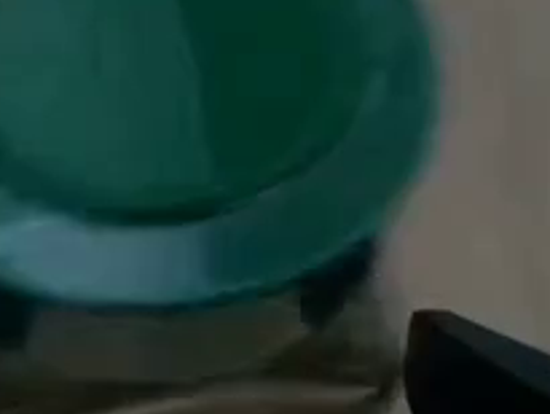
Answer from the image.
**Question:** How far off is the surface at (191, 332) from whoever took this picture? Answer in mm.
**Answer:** 63 millimeters.

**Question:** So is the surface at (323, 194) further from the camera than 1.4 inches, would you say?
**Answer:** Yes.

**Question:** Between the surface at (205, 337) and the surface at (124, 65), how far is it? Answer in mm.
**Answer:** 21 millimeters.

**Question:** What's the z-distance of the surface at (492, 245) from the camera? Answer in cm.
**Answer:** 18.6 centimeters.

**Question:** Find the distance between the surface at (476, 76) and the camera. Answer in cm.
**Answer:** 21.0 centimeters.

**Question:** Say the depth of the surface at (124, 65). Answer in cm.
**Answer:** 6.6 centimeters.

